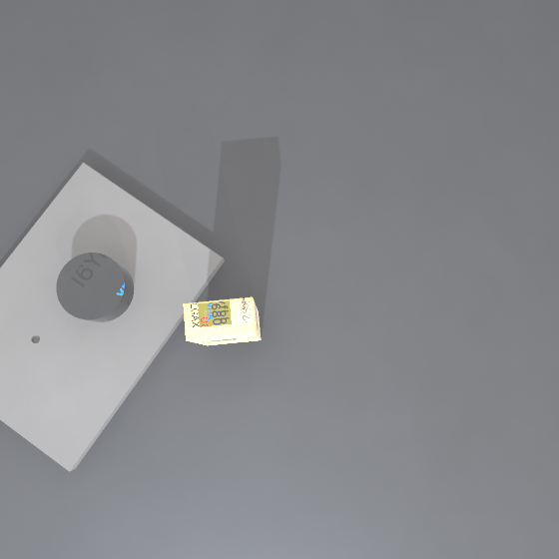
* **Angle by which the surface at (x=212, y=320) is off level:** 0 deg
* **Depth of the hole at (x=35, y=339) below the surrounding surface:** 0.3 cm
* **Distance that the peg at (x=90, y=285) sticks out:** 2.0 cm
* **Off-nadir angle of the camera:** 9 deg
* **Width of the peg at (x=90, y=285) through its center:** 3.9 cm
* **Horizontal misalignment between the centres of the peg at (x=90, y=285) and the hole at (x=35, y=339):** 4.9 cm
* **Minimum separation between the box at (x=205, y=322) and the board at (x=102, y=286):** 1.1 cm
